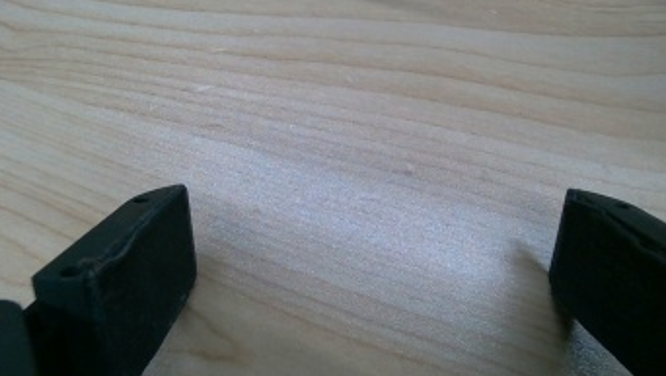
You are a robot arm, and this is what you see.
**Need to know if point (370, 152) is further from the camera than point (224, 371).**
yes

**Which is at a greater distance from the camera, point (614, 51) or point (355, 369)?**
point (614, 51)

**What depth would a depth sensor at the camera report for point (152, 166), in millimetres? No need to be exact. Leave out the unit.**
114

